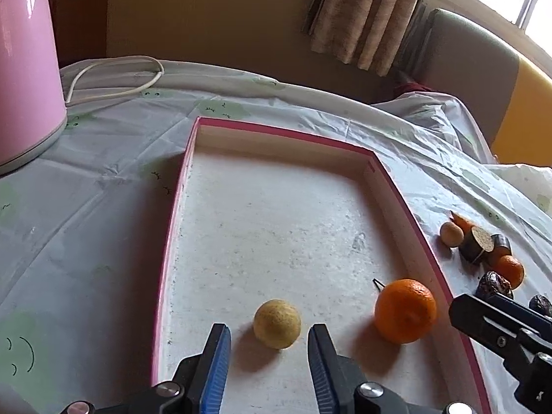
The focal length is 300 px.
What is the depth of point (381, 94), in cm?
106.1
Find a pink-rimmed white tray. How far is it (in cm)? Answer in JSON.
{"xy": [279, 213], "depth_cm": 24.0}
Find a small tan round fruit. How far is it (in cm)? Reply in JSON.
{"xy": [276, 320], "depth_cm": 15.2}
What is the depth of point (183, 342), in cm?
15.5
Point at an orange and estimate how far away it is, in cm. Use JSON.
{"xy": [404, 313], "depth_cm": 16.6}
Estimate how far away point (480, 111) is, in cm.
83.8
